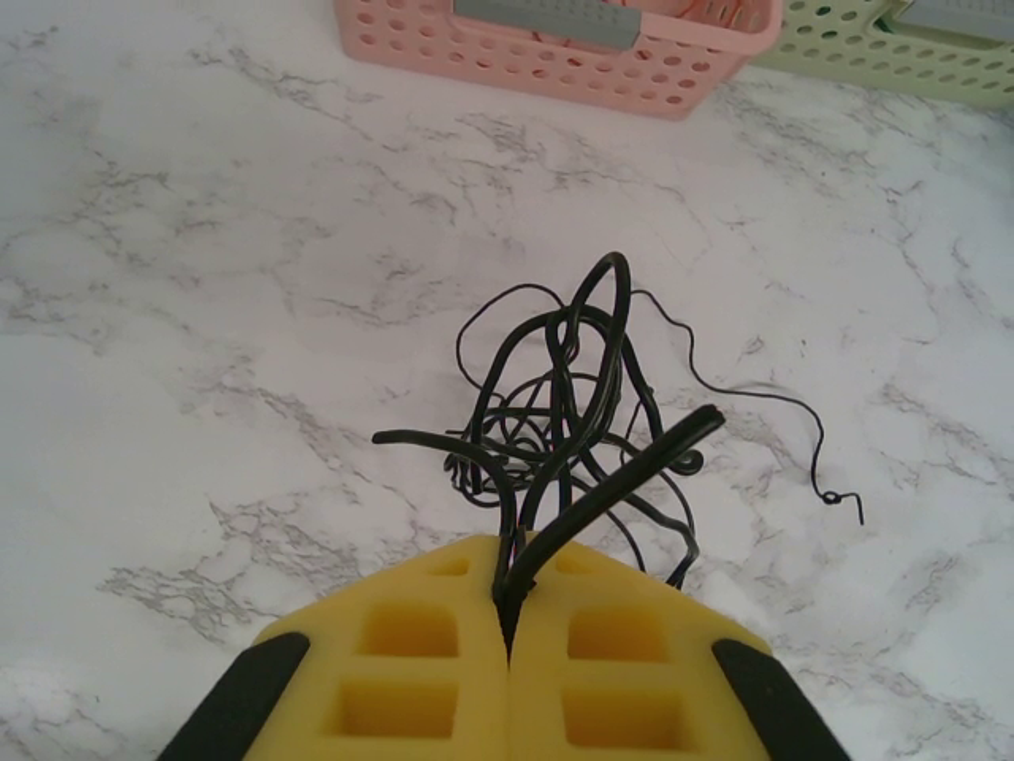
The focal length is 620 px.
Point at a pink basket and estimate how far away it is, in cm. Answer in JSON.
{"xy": [691, 43], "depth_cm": 26.8}
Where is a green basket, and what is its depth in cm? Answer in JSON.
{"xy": [840, 40], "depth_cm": 33.1}
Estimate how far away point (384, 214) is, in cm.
31.8
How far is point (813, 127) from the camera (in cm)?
36.8
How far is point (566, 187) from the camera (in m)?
0.336
